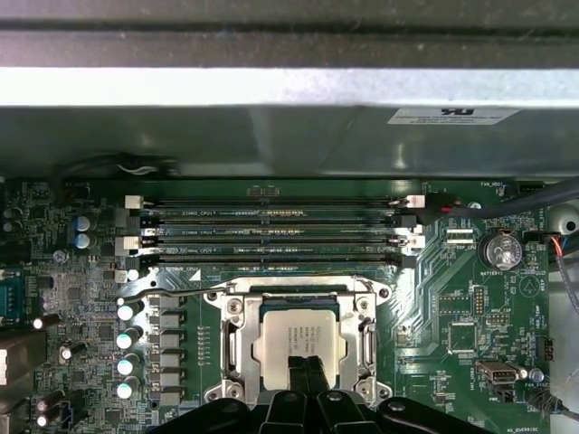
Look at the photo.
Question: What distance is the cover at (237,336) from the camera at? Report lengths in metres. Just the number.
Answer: 0.187

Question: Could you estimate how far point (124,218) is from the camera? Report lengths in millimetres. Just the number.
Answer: 188

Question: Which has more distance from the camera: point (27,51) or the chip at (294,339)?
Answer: chip at (294,339)

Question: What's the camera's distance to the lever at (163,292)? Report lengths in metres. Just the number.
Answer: 0.189

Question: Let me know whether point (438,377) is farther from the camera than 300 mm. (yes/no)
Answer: No.

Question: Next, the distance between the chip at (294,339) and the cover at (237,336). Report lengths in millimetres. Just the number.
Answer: 30

